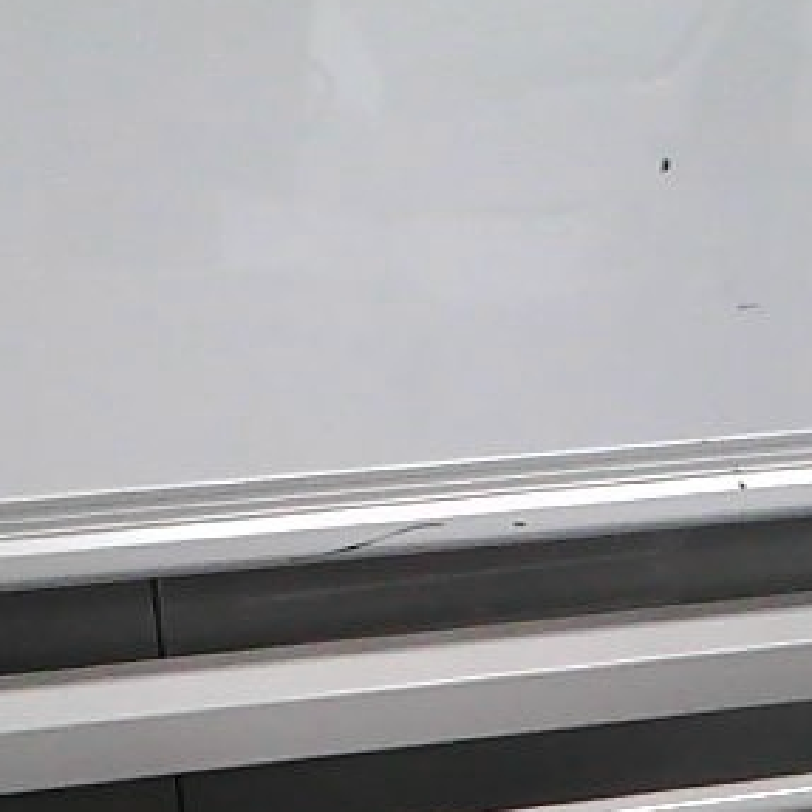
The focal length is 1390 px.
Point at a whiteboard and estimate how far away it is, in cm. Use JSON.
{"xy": [236, 199], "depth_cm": 23.1}
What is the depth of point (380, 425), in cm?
26.6
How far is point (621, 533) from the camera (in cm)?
29.2
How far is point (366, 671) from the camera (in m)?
0.30
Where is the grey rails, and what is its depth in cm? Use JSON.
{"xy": [374, 688], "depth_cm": 29.7}
